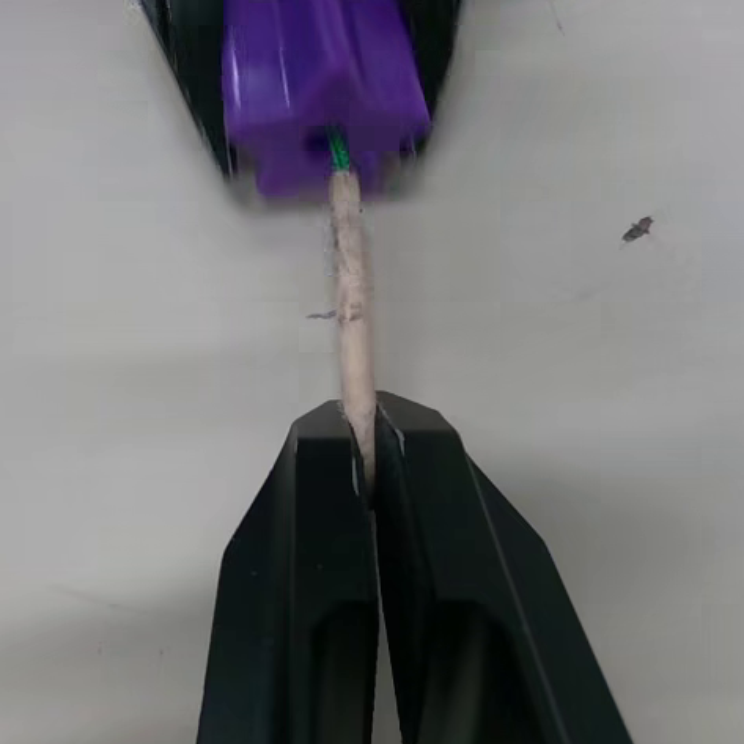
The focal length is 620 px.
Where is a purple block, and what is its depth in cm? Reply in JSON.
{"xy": [310, 66], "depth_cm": 9.4}
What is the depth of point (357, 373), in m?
0.097
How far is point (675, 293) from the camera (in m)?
0.111
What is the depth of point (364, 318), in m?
0.101
